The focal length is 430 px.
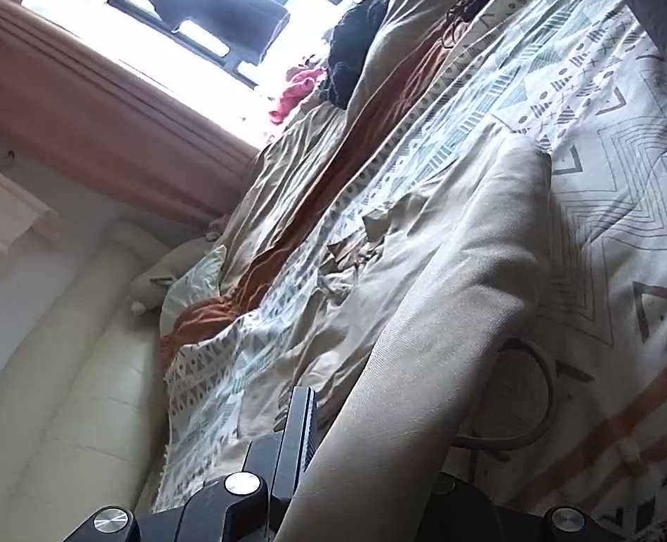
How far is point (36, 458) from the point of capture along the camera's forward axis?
3.464 feet

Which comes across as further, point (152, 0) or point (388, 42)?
point (152, 0)

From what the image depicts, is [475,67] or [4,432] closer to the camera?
[475,67]

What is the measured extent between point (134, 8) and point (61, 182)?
1.393 m

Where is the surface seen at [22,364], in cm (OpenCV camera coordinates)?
(-109.4, 31.3, 128.8)

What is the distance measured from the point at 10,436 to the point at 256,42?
2.081 meters

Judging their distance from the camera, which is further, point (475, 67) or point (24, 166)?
point (24, 166)

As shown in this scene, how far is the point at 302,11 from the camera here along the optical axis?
2.590 m

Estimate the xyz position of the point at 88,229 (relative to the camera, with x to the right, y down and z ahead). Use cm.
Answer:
(-131.8, -23.4, 217.2)

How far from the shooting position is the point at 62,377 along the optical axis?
1.371 metres

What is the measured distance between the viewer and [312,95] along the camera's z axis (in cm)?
188.1

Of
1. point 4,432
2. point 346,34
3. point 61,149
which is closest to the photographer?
point 4,432

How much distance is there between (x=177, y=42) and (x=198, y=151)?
1297 millimetres

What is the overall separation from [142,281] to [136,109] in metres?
0.800

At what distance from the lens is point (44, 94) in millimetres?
1765

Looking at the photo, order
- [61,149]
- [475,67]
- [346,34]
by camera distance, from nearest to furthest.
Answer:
[475,67], [346,34], [61,149]

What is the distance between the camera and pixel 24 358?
4.311ft

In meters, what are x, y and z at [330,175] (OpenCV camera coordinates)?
(-0.009, -0.269, 1.250)

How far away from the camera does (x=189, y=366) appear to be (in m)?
1.275

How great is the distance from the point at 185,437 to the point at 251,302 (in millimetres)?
453

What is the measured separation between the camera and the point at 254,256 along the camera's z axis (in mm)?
1430

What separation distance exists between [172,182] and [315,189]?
3.643 ft

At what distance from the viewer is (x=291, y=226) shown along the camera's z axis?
129.2 cm
